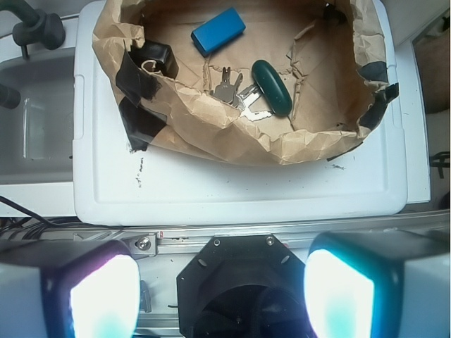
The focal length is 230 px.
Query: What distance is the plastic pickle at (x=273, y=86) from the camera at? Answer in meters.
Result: I'd estimate 0.265 meters.
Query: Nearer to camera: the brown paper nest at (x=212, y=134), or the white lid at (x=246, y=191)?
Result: The brown paper nest is the nearer one.
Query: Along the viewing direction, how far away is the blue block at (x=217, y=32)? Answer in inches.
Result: I'd say 10.6 inches.
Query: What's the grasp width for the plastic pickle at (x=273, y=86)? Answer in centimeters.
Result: roughly 2.5 centimeters
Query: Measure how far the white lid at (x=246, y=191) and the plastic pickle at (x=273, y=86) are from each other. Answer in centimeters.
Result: Best guess: 12.6 centimeters.
